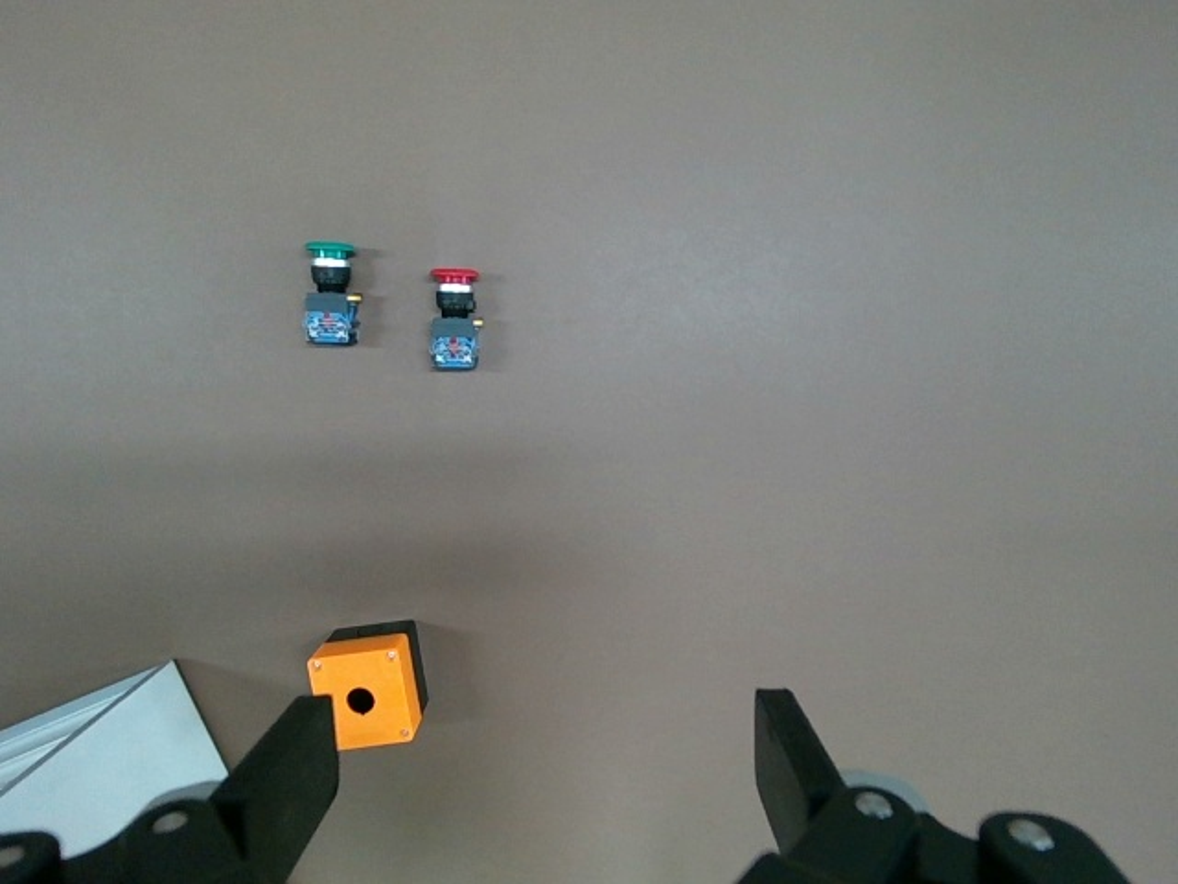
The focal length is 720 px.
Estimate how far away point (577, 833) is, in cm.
64.7
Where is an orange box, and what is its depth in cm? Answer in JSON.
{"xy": [365, 667], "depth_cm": 55.5}
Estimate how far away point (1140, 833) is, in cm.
65.7
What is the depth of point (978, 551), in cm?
61.9
